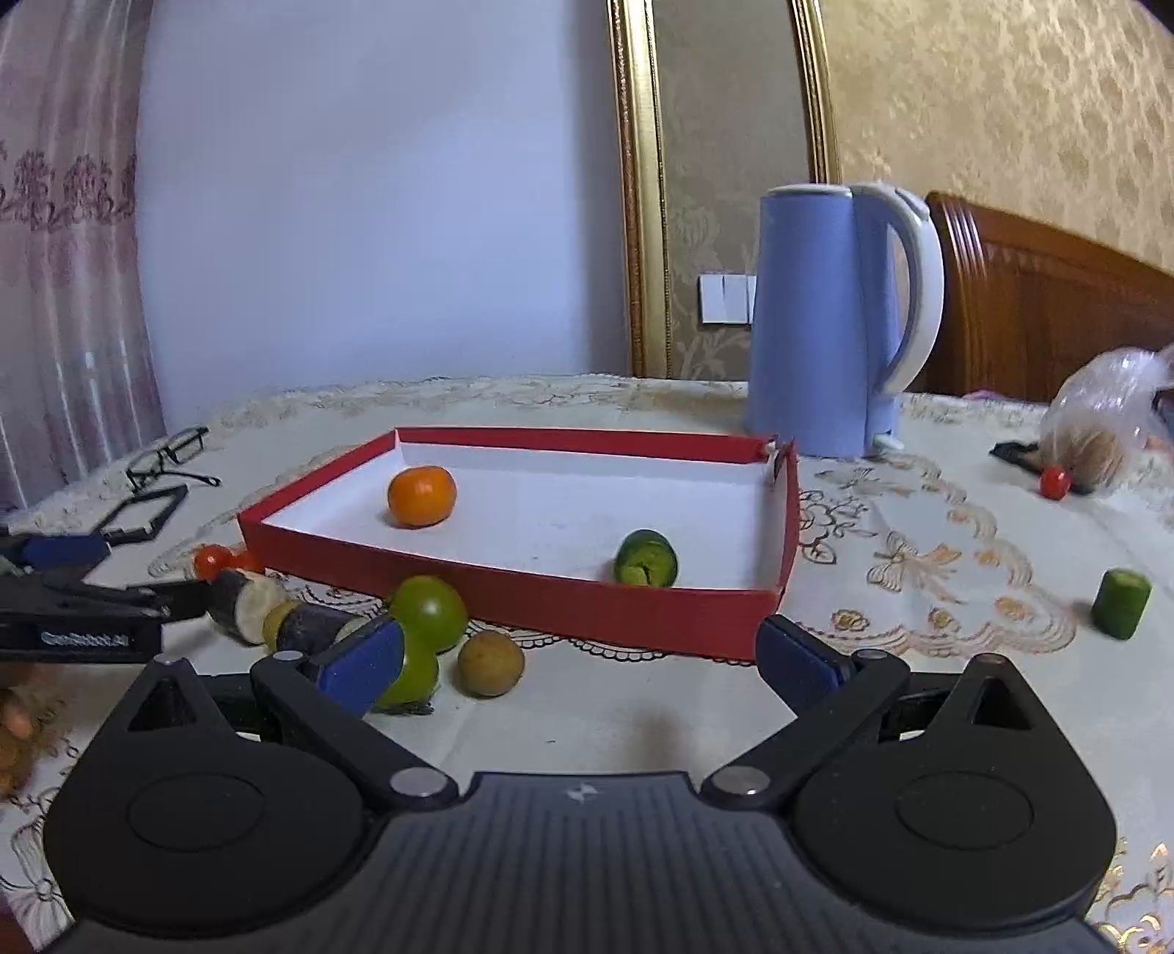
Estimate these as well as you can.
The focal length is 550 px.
If the robot must push one through a tight opening, which is the riskier choice, the orange fruit near (422, 494) or the blue kettle?
the blue kettle
Would the gripper need to open wider for the blue kettle than for the orange fruit near (422, 494)?
yes
Ranking the objects by how close they appear to the image's bottom edge, closest first, does the green fruit near (646, 561) rank above the blue kettle?
yes
If the gripper were directly over the orange fruit near (422, 494) but should be over the blue kettle, which way should it shift to correct the error, left or right?
right
After turning the picture upside down, would the green fruit near (646, 561) end up nearer the bottom edge than the blue kettle?
no
Under the convention that brightness falls off with distance from the lens in a depth image, which object shows up more brightly, the blue kettle or the green fruit near (646, 561)?
the green fruit
